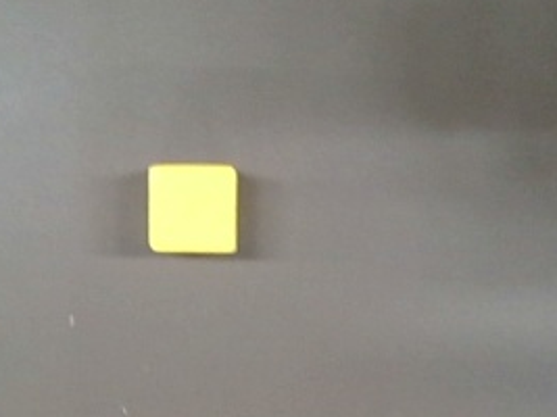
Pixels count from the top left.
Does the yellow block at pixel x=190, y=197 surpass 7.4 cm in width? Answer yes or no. no
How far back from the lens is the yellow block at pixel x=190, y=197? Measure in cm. 46.5
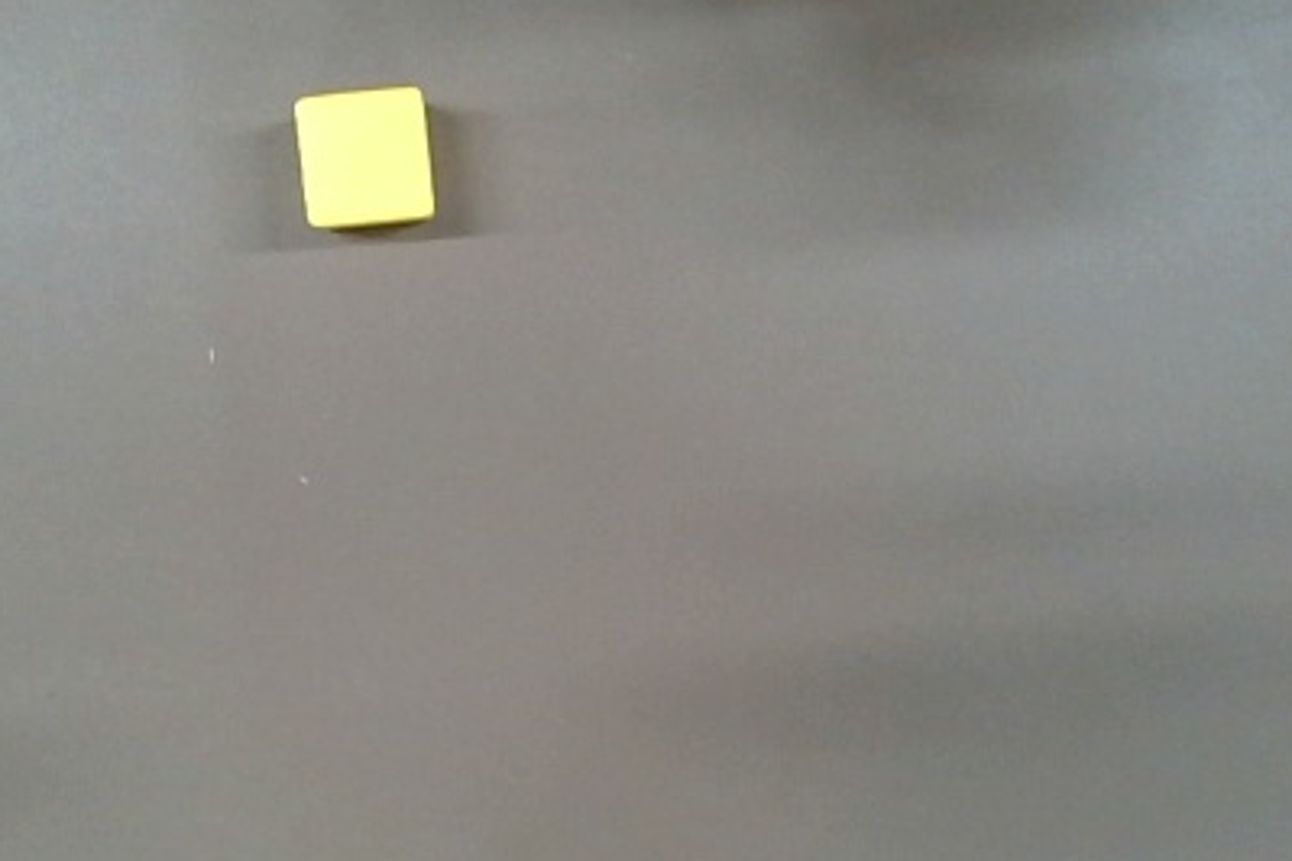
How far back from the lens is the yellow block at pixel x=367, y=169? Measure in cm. 48.8
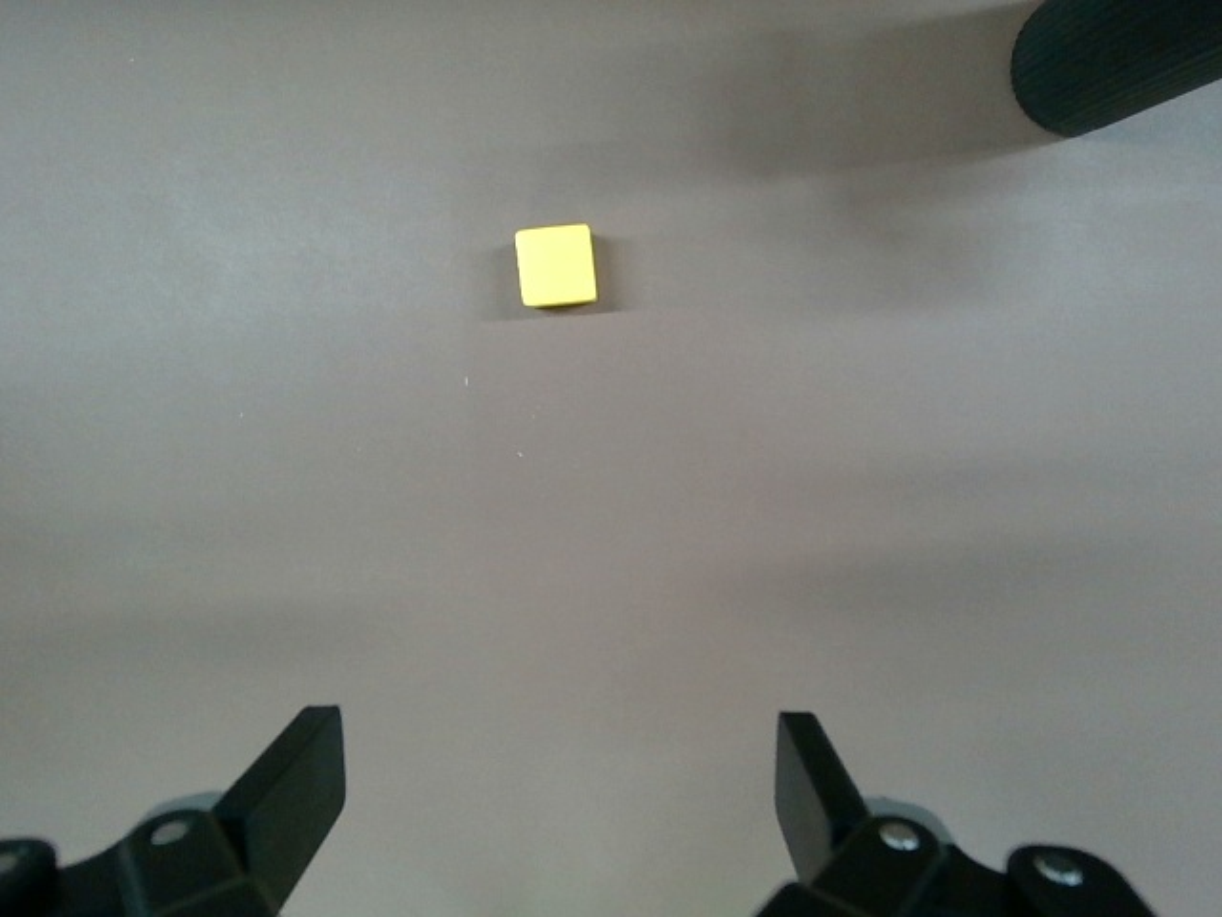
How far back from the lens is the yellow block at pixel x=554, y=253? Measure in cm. 49.1
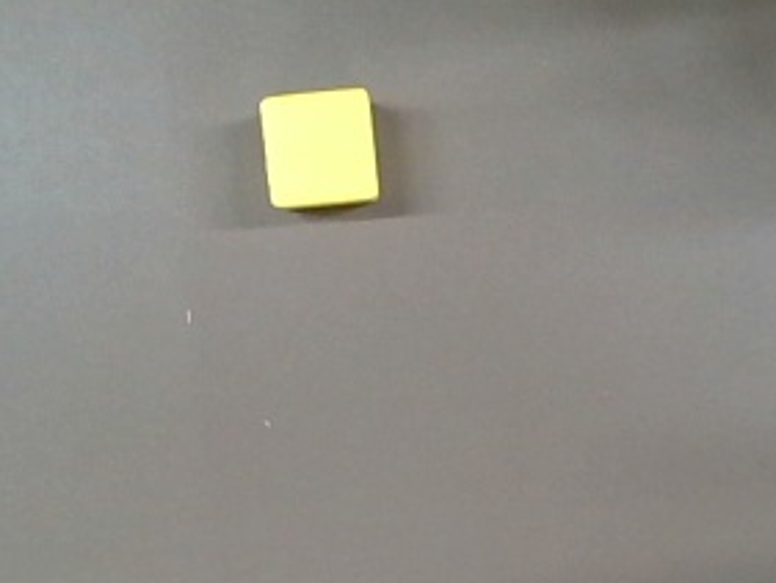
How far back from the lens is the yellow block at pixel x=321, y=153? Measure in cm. 48.8
